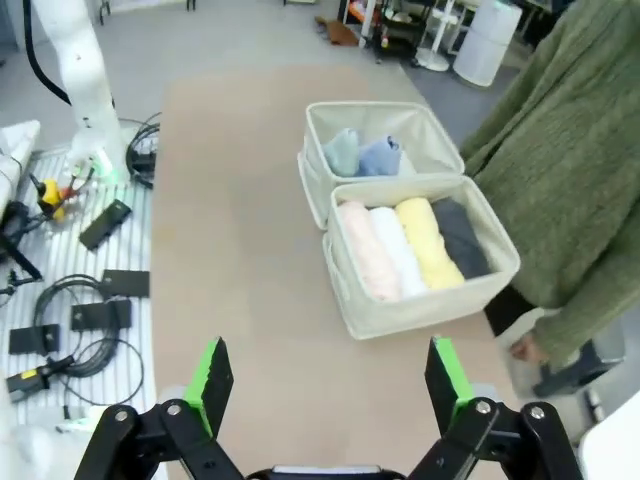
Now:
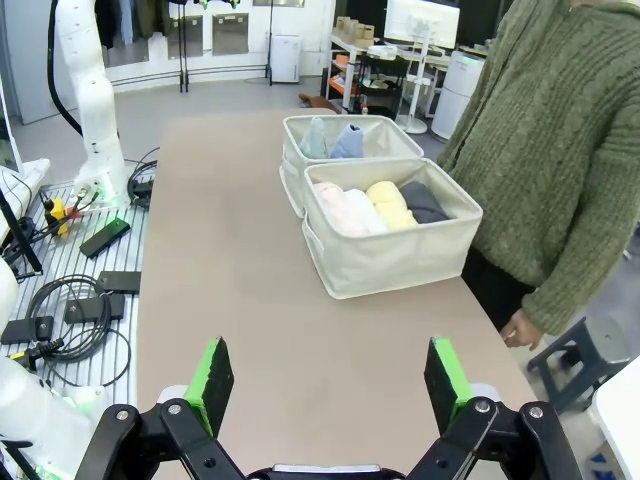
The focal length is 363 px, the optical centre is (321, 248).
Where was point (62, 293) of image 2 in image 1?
[65, 297]
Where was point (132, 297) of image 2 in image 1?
[139, 300]
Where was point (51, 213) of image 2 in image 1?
[44, 199]
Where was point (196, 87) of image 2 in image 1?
[203, 4]
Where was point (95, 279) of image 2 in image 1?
[98, 280]
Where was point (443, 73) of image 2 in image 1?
[471, 13]
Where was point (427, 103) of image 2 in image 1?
[451, 39]
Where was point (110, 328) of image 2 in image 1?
[119, 338]
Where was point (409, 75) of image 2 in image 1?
[435, 10]
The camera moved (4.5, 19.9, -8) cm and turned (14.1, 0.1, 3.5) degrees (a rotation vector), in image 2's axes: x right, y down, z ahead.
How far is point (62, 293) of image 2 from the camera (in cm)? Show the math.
Same point in image 1: (65, 297)
Lens distortion: too large to triangulate
Depth ≈ 70.8 cm
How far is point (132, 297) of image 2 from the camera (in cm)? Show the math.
Same point in image 1: (139, 300)
Lens distortion: too large to triangulate
Depth ≈ 74.1 cm
